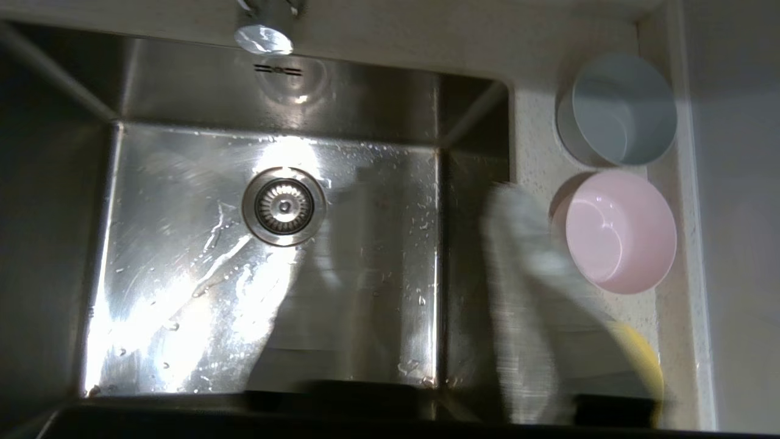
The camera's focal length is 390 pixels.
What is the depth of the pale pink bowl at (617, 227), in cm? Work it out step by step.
Actual span ≈ 12.9 cm
Opposite edges: (590, 177), (651, 288)
Span in pixels = √((651 − 590)² + (288 − 177)²) = 127 px
Depth = focal length × actual span / span in pixels = 390 × 12.9 / 127 = 39.6 cm
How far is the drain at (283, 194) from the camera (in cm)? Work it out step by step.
Actual span ≈ 11.8 cm
Opposite edges: (283, 167), (283, 246)
Span in pixels = 246 − 167 = 79 px
Depth = focal length × actual span / span in pixels = 390 × 11.8 / 79 = 58.3 cm
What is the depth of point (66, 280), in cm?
47.9
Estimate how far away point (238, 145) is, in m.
0.586
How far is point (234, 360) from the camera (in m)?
0.543
